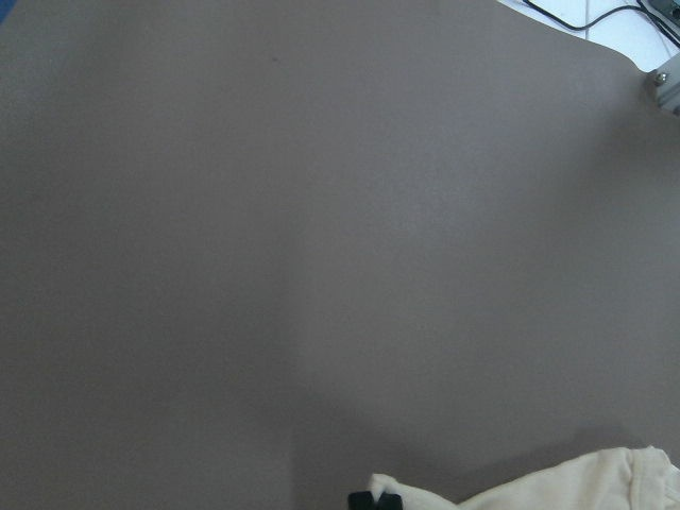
[INFO] nearest to cam (the spot at x=325, y=303|the spot at x=165, y=479): The spot at x=165, y=479
[INFO] depth reading for the spot at x=138, y=213: 207 millimetres
[INFO] camera-to-spot at x=240, y=174 distance: 227 millimetres
[INFO] depth of the spot at x=250, y=398: 197 millimetres
[INFO] the spot at x=422, y=461 observed depth: 210 millimetres
